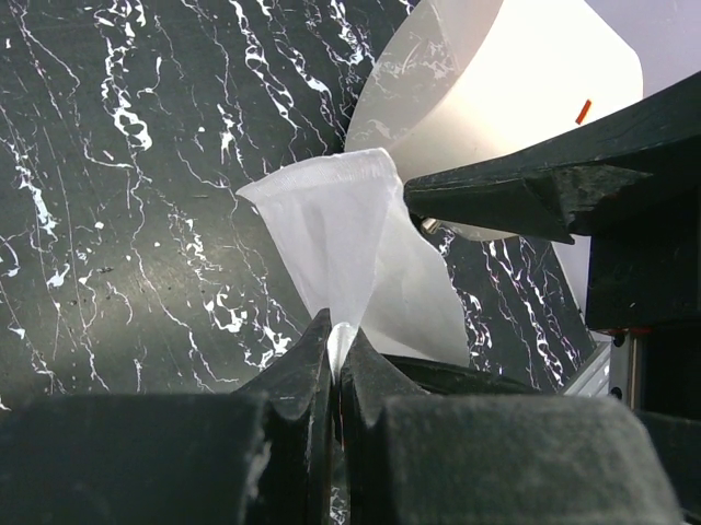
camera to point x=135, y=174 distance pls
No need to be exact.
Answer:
about 39 cm
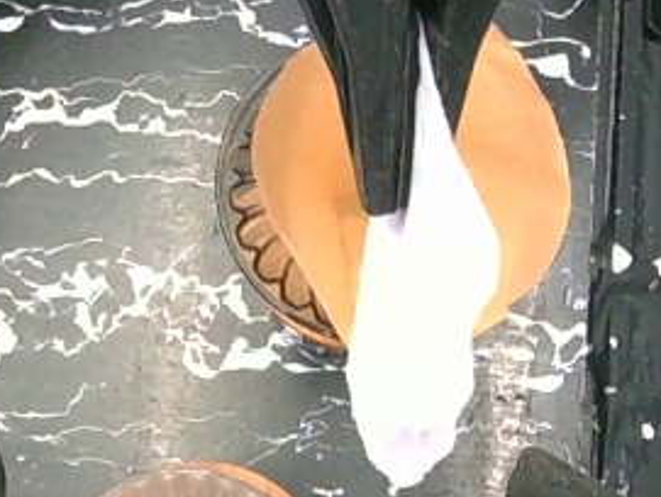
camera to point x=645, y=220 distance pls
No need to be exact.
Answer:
about 54 cm
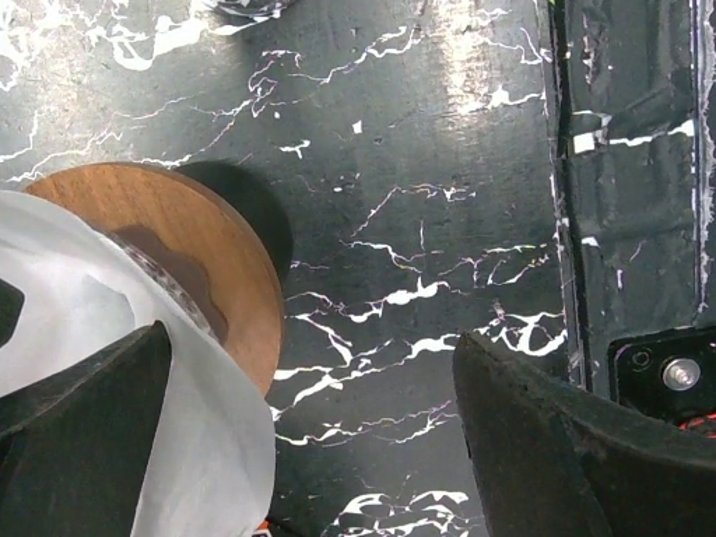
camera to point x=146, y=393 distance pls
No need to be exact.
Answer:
about 13 cm
